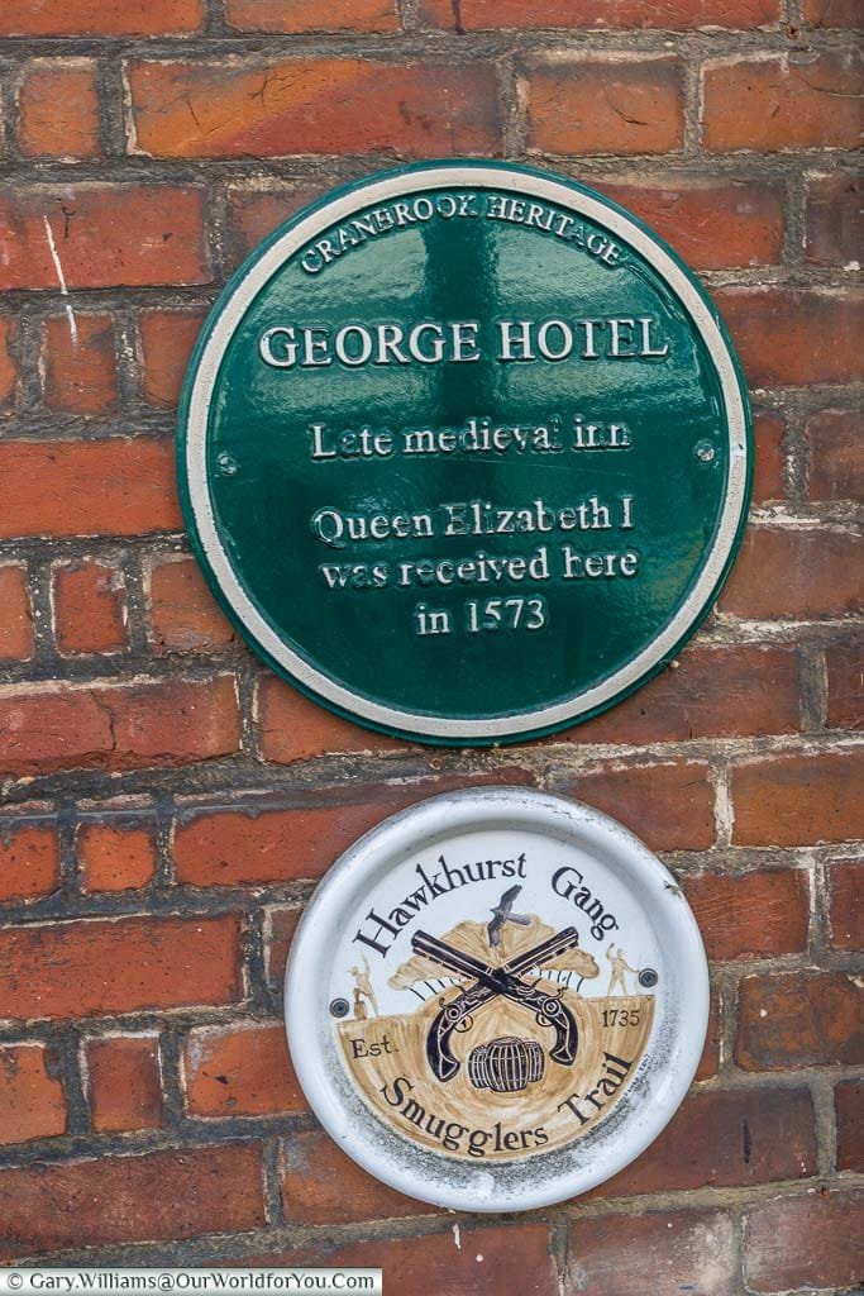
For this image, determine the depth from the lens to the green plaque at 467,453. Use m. 1.118 m
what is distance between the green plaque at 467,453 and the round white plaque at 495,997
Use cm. 33.4 cm
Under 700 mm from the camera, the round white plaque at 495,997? nope
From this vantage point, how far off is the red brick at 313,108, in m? 1.107 m
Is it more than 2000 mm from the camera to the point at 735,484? nope
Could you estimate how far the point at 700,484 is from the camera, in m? 1.130 m
